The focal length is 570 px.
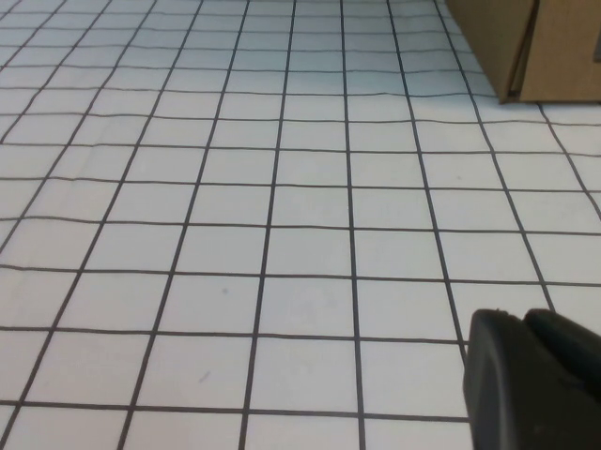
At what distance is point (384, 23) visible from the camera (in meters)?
0.545

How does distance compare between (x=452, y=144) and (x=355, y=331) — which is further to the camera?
(x=452, y=144)

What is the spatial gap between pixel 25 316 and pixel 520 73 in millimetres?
353

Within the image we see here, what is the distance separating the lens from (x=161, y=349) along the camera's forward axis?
0.867ft

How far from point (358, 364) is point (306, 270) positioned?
0.063 metres

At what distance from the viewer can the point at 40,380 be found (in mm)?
253

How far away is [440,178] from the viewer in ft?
1.183

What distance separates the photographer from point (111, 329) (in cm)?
27.3

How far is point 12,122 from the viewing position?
416mm

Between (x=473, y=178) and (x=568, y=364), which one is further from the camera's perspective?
(x=473, y=178)

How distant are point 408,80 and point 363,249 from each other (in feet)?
0.670

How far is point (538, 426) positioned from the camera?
7.6 centimetres

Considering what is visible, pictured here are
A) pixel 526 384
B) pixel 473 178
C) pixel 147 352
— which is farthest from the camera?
pixel 473 178

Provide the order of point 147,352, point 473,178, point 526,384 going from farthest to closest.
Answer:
point 473,178
point 147,352
point 526,384

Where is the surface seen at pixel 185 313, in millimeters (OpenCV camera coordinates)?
(-57, 40, 280)

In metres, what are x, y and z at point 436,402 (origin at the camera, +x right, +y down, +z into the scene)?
(0.056, 0.073, 0.243)

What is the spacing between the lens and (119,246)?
1.037 feet

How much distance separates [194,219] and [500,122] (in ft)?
0.750

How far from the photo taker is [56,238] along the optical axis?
12.68 inches

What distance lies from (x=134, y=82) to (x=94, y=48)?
3.17 inches

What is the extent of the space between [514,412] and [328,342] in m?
0.189

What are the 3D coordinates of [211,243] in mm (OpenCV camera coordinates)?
(-50, 7, 317)
